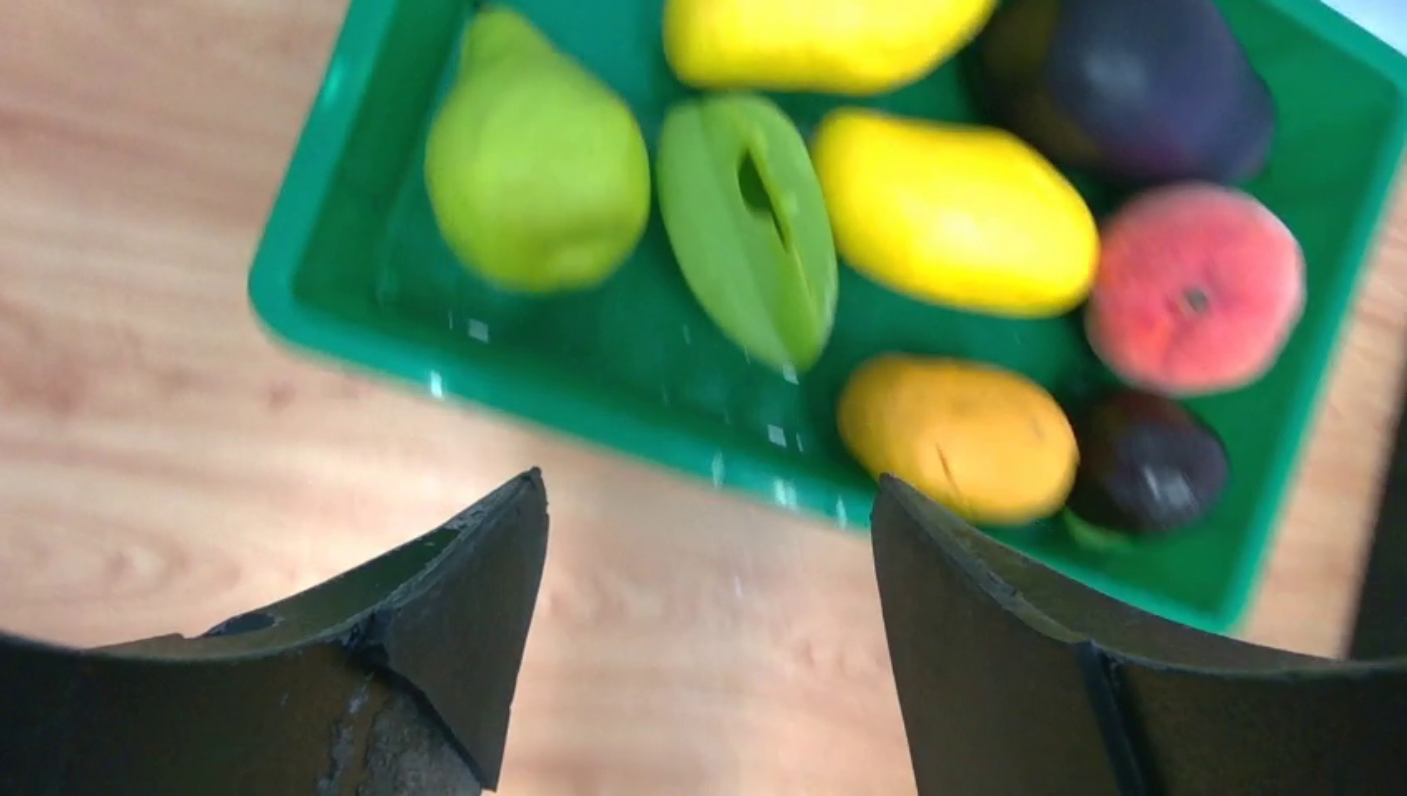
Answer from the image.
### True or false: from the camera, it is false that the green toy pear is right of the yellow fruit near x=964, y=228?
True

### Suppose I rotate this shot 90° counterclockwise to make it portrait. Will the green toy pear sit lower or higher in the frame than the purple eggplant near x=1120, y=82?
Lower

